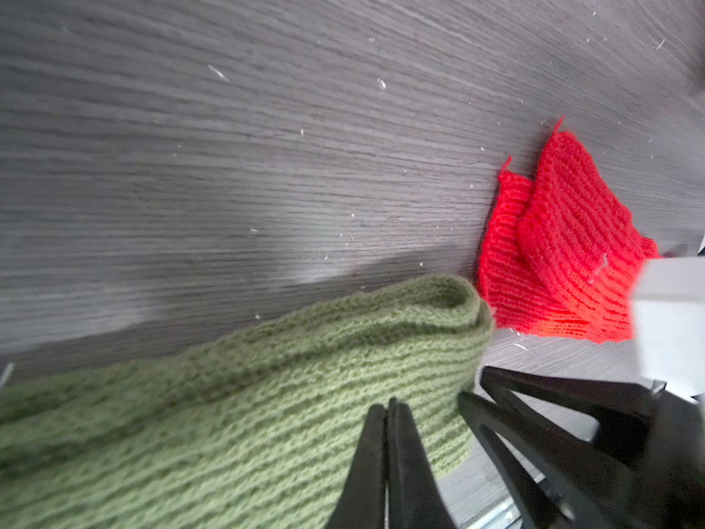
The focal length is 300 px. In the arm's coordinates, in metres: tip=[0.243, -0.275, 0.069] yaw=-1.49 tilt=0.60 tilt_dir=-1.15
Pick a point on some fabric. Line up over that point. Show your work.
Fabric: pixel (565, 250)
Going straight down, the gripper lands at: (319, 344)
Offset right in the picture ~ 0.163 m
Offset up in the picture ~ 0.023 m
Picture right, in the arm's axes = (cos(yaw), sin(yaw)) = (cos(-1.49), sin(-1.49)) = (0.081, -0.997)
Picture up, in the arm's axes = (-sin(yaw), cos(yaw)) = (0.997, 0.081)
Move = offset right * picture right + offset up * picture up = 0.163 * (0.081, -0.997) + 0.023 * (0.997, 0.081) = (0.036, -0.161) m
New position = tip + move = (0.243, -0.275) + (0.036, -0.161) = (0.279, -0.436) m
Distance to move = sqrt(0.036**2 + (-0.161)**2) = 0.165 m
Lined up to begin with (within 0.02 m)? 0.165 >= 0.02, so no
